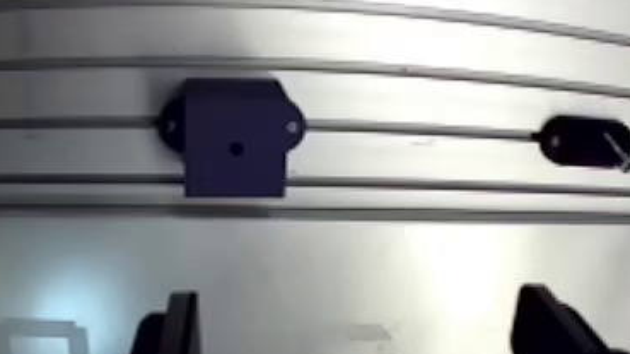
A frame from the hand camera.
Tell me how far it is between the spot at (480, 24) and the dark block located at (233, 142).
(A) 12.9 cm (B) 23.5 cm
B
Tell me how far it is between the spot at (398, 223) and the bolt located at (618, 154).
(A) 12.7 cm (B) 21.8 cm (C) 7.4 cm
B
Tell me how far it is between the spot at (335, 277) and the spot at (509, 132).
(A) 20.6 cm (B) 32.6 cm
A
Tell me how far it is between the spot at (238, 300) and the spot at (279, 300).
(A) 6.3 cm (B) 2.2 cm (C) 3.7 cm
C
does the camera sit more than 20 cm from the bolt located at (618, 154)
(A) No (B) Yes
B
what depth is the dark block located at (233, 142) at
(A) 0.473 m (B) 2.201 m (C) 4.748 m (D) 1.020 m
A
